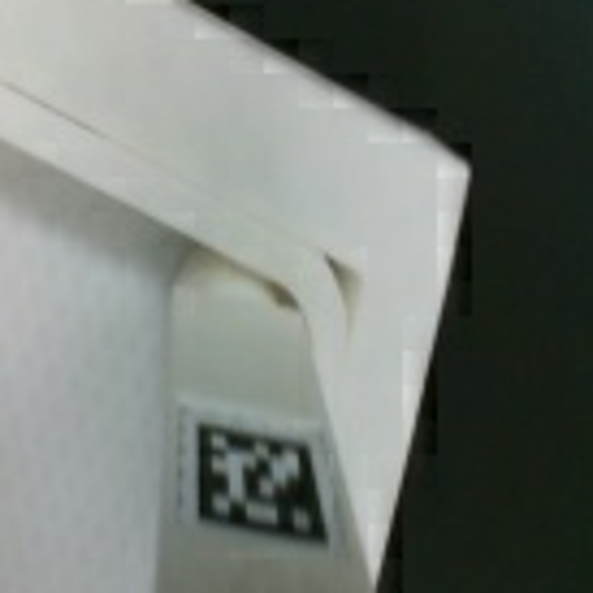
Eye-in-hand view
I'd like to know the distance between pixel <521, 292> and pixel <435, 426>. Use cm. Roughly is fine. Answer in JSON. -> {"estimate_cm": 3}
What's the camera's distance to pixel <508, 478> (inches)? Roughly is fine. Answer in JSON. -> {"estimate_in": 8}
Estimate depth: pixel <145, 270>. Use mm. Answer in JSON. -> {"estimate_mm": 186}
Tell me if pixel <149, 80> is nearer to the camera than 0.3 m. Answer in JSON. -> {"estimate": true}
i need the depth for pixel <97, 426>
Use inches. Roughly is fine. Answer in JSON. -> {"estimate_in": 8}
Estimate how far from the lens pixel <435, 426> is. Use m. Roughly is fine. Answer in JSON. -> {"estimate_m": 0.21}
